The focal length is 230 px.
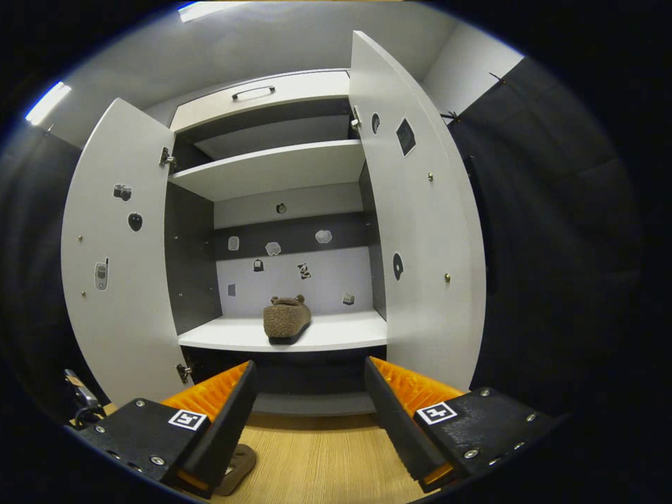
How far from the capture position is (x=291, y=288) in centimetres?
72.7

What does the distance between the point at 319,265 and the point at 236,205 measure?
1.272 feet

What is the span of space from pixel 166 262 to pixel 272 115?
54.4 centimetres

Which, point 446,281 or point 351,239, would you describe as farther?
point 351,239

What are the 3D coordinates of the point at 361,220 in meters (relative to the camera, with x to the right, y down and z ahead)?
(0.087, -0.118, 0.744)

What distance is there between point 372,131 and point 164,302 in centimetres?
60.3

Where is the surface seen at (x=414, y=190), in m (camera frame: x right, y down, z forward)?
(0.092, -0.080, 0.241)

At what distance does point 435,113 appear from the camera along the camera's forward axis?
0.158 metres

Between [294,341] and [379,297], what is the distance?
289mm

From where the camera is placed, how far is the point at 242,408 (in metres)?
0.091

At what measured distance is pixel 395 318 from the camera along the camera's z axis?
0.355 metres

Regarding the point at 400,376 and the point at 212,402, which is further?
the point at 400,376

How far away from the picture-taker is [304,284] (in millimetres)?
729

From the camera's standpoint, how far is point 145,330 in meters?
0.312

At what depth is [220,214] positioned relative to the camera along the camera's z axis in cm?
73.2

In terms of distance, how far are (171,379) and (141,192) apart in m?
0.501

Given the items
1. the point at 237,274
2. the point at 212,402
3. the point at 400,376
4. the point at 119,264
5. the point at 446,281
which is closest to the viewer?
the point at 212,402

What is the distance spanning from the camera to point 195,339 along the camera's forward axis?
0.425m

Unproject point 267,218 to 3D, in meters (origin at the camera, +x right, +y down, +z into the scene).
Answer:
(-0.236, -0.135, 0.741)

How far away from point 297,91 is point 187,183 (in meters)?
0.429

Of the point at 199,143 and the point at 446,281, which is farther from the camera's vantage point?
the point at 199,143

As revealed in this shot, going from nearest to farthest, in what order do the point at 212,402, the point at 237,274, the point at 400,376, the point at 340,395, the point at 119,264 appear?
the point at 212,402 → the point at 400,376 → the point at 119,264 → the point at 340,395 → the point at 237,274

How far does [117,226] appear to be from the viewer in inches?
10.61
